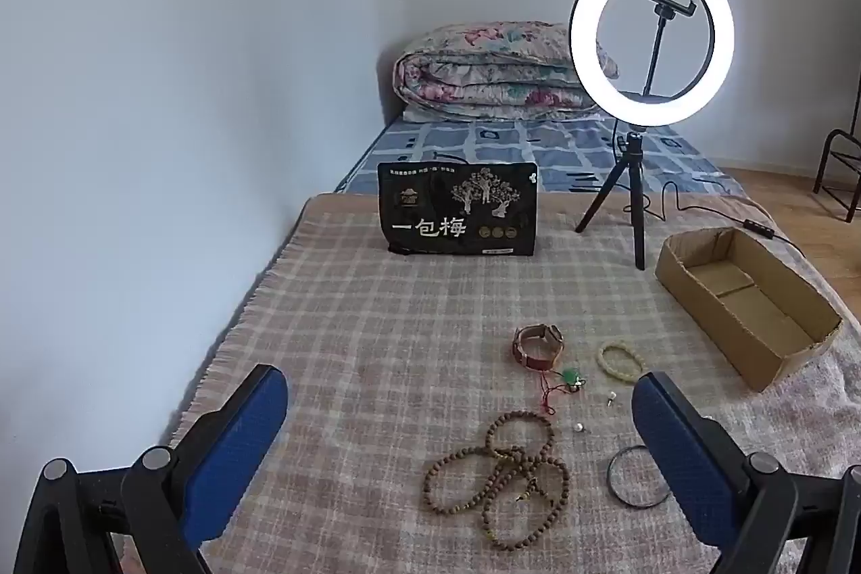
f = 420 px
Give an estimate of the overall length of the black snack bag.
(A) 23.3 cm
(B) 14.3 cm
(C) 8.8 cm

A

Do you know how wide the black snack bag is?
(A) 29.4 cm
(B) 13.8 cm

B

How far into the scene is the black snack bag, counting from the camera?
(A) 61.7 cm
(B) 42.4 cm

A

